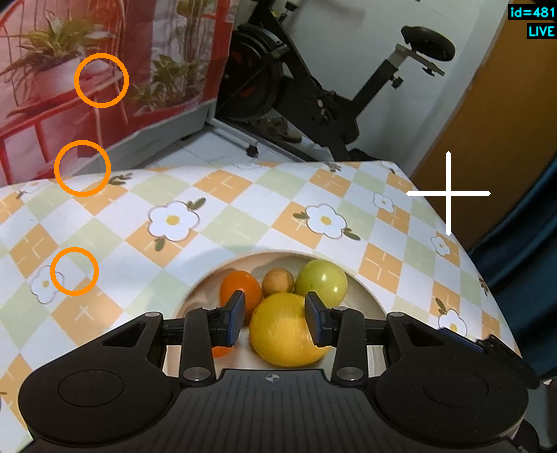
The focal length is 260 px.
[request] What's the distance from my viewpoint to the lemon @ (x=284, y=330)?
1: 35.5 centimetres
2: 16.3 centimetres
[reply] 2
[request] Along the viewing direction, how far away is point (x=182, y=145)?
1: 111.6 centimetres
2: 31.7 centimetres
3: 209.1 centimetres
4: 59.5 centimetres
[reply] 1
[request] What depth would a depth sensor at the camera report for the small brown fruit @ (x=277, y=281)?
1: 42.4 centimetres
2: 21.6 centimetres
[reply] 2
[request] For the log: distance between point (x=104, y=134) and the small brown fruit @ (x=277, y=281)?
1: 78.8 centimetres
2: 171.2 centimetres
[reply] 1
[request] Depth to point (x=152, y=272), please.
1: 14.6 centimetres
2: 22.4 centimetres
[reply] 2
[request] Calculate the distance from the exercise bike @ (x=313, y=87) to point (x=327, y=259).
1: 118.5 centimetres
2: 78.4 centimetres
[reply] 2
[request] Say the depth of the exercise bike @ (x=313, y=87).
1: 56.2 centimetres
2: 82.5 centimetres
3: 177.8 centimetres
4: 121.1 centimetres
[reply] 2
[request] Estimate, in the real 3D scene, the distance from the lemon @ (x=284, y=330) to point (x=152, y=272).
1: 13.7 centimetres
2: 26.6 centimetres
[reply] 1
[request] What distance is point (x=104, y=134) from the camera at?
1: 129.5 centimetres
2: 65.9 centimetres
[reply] 2
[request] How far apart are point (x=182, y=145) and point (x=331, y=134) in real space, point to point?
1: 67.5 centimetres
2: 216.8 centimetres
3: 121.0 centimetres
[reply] 1
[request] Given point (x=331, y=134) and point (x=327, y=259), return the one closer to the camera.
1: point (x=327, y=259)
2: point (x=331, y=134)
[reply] 1
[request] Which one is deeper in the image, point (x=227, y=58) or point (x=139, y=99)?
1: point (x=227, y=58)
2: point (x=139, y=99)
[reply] 1
